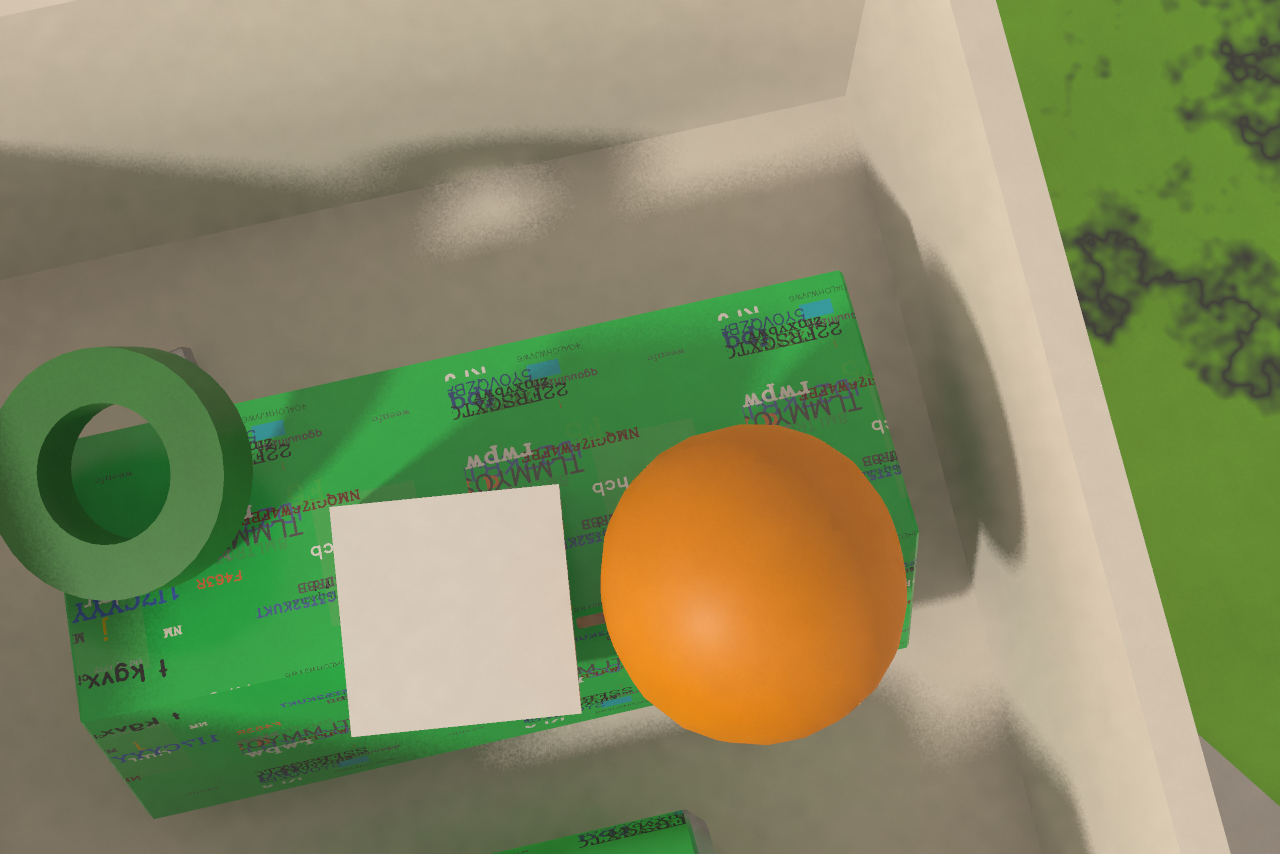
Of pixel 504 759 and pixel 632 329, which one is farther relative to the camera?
pixel 504 759

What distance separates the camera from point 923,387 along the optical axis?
69.2 centimetres

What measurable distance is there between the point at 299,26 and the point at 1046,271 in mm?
179

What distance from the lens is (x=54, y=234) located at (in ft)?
2.229

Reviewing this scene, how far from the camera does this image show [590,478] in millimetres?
608

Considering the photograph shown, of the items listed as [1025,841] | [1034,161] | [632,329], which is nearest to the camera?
[1034,161]

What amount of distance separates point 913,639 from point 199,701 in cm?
19.4

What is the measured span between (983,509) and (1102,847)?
0.315 feet

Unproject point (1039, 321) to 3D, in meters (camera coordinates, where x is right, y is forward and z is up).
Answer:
(0.081, 0.528, 0.021)

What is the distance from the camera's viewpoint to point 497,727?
647mm

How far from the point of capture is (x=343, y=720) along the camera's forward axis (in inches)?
24.45

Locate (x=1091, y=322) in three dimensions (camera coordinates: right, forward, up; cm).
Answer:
(12.3, 70.5, 2.8)

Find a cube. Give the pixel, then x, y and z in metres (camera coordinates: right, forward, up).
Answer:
(455, 610), at (-0.040, 0.556, -0.039)

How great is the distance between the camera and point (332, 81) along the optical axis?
0.620m

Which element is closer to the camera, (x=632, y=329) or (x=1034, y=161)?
(x=1034, y=161)

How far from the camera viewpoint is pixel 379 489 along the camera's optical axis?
0.610 metres

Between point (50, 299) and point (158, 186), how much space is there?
0.061m

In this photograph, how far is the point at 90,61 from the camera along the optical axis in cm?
57.6
